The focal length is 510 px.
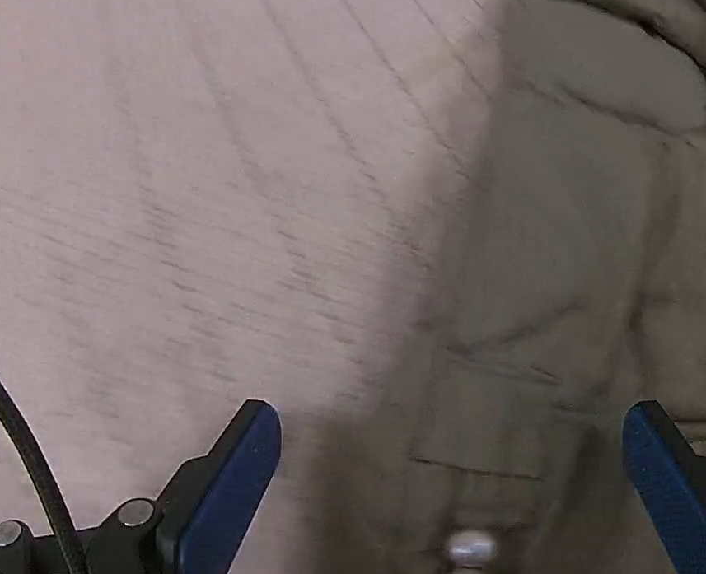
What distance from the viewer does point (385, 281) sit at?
5.91 inches

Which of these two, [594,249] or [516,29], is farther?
[516,29]

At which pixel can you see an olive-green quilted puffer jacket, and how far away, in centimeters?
(687, 246), 13.8 centimeters

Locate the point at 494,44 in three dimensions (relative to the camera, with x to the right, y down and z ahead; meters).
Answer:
(0.061, -0.111, 0.205)

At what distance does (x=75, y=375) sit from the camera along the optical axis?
0.407 ft

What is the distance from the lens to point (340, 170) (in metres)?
0.162

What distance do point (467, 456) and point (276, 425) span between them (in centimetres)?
4.4

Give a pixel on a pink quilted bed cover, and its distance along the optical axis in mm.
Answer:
(125,90), 161 mm

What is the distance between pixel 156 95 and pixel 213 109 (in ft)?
0.076

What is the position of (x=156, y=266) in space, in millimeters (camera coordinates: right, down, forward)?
(-58, -5, 140)

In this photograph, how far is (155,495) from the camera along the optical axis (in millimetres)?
117

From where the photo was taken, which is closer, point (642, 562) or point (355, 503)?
point (642, 562)

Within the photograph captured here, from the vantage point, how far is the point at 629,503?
101 mm

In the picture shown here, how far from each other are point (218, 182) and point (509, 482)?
118 millimetres

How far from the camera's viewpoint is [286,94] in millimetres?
171

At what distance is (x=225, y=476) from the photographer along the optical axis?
0.088 m

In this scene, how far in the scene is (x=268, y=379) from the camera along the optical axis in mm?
133

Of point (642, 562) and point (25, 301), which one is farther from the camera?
point (25, 301)

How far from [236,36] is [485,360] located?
154mm
